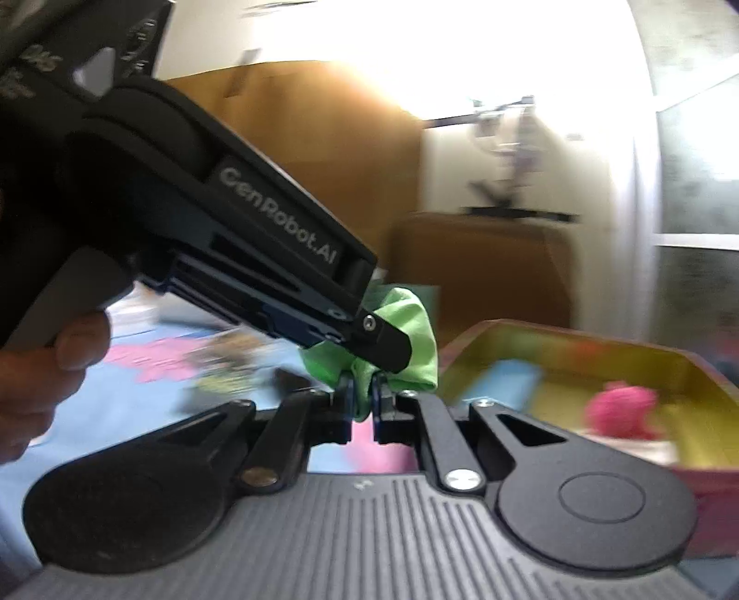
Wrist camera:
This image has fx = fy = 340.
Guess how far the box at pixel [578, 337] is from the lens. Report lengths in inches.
Approximately 15.0 in
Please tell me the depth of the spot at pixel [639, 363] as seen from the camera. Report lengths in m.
Approximately 0.334 m
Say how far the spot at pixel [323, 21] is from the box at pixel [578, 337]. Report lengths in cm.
Approximately 76.4 cm
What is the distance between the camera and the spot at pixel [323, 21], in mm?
Approximately 566 mm
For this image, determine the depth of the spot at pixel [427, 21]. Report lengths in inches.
Approximately 21.5 in
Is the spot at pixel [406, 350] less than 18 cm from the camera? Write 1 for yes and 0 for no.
1
